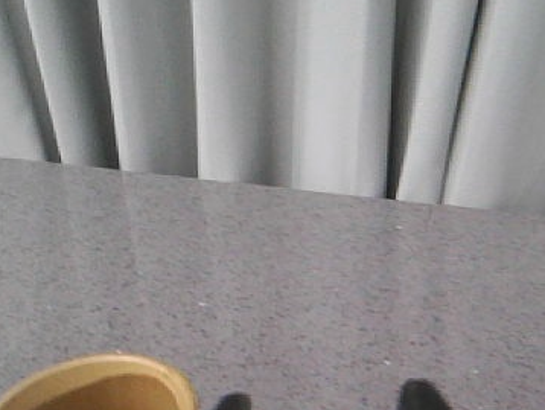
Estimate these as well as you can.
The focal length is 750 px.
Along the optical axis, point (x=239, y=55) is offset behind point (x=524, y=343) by 181 mm.
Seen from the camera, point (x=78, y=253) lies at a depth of 630 mm.
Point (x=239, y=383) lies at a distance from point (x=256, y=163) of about 306 mm.
